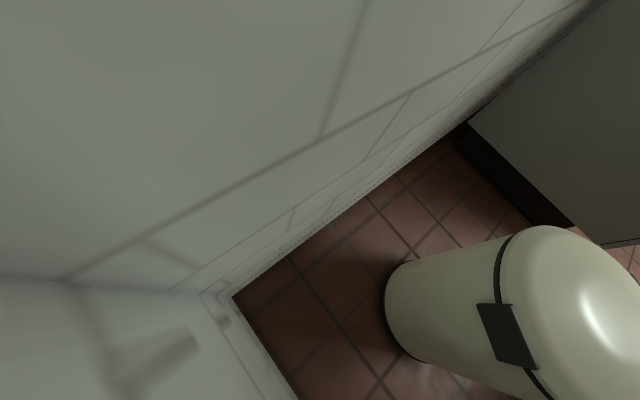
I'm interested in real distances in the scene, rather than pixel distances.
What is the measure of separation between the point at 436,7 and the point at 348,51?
0.053 m

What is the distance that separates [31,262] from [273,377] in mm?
407

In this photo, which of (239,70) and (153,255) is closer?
(239,70)

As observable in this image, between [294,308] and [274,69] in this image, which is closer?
[274,69]

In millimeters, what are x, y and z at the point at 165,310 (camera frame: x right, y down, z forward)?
(-102, 73, 151)

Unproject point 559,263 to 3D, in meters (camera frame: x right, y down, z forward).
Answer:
(0.314, 0.083, 0.298)

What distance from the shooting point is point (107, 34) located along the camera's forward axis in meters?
0.039

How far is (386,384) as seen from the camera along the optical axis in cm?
53.1

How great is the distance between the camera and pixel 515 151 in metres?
0.731

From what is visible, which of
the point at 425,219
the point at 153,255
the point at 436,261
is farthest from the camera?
the point at 425,219

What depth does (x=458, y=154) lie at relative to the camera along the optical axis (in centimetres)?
89.8

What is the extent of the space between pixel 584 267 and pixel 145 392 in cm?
46.5

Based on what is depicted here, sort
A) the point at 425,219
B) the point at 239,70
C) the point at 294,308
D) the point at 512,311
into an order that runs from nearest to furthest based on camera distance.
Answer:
the point at 239,70 < the point at 512,311 < the point at 294,308 < the point at 425,219

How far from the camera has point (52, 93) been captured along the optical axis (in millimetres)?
40

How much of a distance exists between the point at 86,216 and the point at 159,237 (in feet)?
0.128

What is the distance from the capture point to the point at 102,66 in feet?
0.137

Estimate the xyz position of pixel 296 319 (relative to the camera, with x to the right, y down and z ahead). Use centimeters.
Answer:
(-5.6, 28.5, 54.2)

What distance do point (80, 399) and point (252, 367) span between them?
0.263m

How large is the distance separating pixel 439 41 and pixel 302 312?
0.566m

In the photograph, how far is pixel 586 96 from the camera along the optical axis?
0.560 meters

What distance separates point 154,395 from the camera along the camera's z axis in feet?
0.297

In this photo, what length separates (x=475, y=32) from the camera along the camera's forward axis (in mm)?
162

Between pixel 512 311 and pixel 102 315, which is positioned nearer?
pixel 102 315
